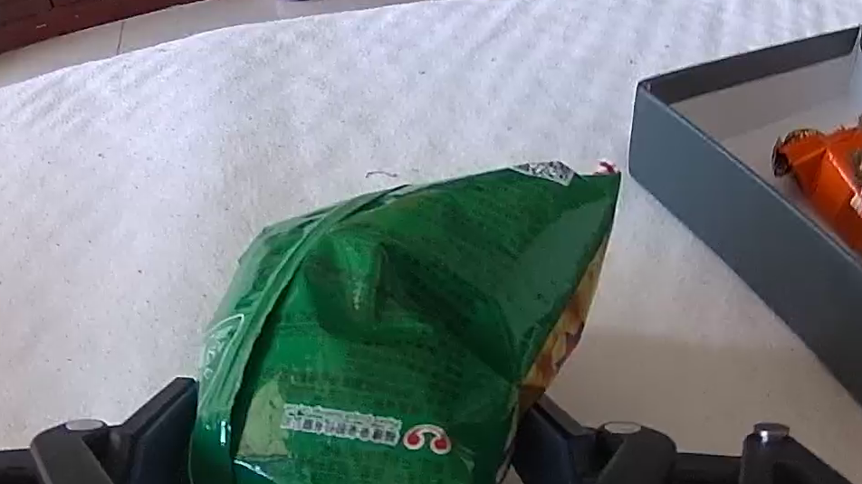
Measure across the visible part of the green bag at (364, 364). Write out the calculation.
Real size ≈ 5.8 cm
Endpoints: (213, 324), (524, 407)
Size in pixels = √((524 − 213)² + (407 − 324)²) = 322 px
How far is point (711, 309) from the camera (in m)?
0.20
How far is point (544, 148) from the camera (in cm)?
27.4
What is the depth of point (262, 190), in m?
0.27
